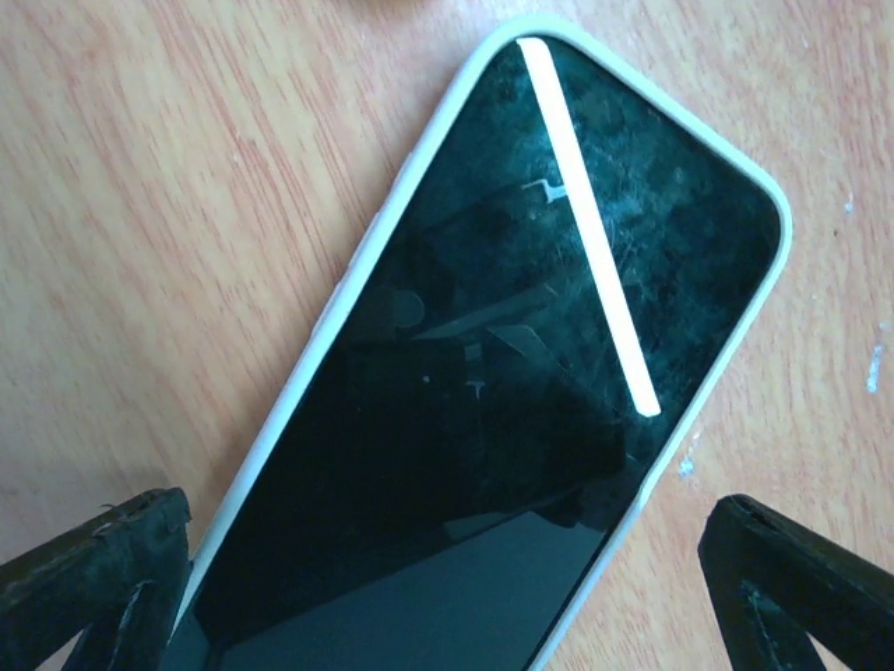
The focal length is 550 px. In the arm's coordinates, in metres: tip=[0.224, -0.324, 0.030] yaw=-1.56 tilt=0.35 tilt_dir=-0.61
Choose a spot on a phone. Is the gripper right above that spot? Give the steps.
Phone: pixel (569, 259)
Going straight down, the gripper lands at: (431, 487)
Offset right in the image ≈ 0.027 m
Offset up in the image ≈ 0.046 m
Image right, in the arm's axes = (cos(yaw), sin(yaw)) = (cos(-1.56), sin(-1.56)) = (0.011, -1.000)
Image up, in the arm's axes = (-sin(yaw), cos(yaw)) = (1.000, 0.011)
Move = offset right · image right + offset up · image up = 0.027 · (0.011, -1.000) + 0.046 · (1.000, 0.011) = (0.046, -0.026) m
New position = tip + move = (0.224, -0.324) + (0.046, -0.026) = (0.270, -0.350) m
Distance to move = √(0.046² + (-0.026)²) = 0.053 m
Lined up (within 0.02 m)? 0.053 ≥ 0.02, so no
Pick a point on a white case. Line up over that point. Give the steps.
White case: pixel (545, 27)
Going straight down, the gripper lands at: (431, 487)
Offset right in the image ≈ 0.020 m
Offset up in the image ≈ 0.087 m
Image right, in the arm's axes = (cos(yaw), sin(yaw)) = (cos(-1.56), sin(-1.56)) = (0.011, -1.000)
Image up, in the arm's axes = (-sin(yaw), cos(yaw)) = (1.000, 0.011)
Move = offset right · image right + offset up · image up = 0.020 · (0.011, -1.000) + 0.087 · (1.000, 0.011) = (0.087, -0.019) m
New position = tip + move = (0.224, -0.324) + (0.087, -0.019) = (0.311, -0.343) m
Distance to move = √(0.087² + (-0.019)²) = 0.089 m
Lined up before the move (within 0.02 m)? 0.089 ≥ 0.02, so no
